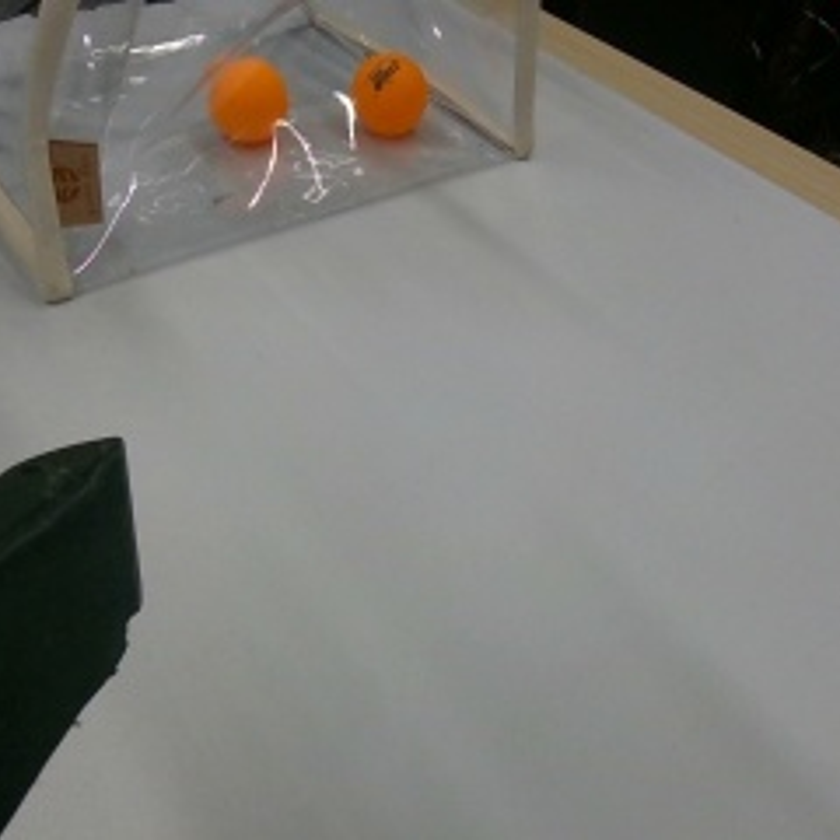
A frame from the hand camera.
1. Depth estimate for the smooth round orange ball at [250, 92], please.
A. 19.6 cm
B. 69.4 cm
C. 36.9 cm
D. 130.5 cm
C. 36.9 cm
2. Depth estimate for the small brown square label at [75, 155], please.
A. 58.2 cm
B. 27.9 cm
B. 27.9 cm
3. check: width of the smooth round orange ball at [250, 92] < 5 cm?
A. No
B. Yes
B. Yes
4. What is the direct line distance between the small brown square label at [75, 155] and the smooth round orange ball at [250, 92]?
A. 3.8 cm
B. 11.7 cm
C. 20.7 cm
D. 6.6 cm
B. 11.7 cm
